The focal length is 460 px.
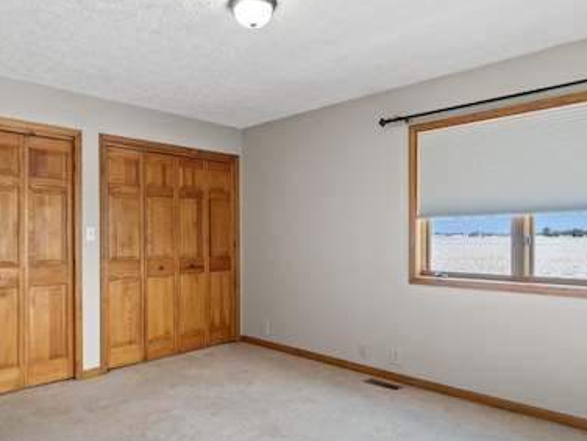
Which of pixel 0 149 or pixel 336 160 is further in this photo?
pixel 336 160

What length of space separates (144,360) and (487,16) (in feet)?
13.0

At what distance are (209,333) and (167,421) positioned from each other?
2.08 meters

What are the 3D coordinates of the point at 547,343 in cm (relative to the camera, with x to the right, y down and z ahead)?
(171, 85, 329)

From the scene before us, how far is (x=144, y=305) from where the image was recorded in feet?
14.5

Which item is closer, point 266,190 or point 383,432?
point 383,432

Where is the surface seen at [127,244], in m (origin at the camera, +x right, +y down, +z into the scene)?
(-1.63, 0.24, 4.31)

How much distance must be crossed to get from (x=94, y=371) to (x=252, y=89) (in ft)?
9.42

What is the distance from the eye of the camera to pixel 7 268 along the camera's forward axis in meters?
3.48

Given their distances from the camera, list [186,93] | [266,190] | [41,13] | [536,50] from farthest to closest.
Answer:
1. [266,190]
2. [186,93]
3. [536,50]
4. [41,13]

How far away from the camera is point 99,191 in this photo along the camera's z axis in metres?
4.07

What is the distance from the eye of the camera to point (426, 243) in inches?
158

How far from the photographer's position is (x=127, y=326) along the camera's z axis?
427 cm

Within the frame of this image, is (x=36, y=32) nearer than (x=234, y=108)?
Yes

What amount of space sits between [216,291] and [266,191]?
1.27 meters

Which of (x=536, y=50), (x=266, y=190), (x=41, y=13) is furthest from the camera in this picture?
(x=266, y=190)

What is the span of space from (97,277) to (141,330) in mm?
729

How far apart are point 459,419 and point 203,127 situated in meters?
3.67

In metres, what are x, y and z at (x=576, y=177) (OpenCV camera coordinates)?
(1.83, -0.27, 3.23)

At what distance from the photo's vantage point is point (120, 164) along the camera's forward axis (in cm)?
427

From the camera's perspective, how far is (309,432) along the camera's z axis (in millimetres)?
2903

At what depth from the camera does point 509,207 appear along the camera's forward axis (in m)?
3.51

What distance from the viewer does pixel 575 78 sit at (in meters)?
3.25
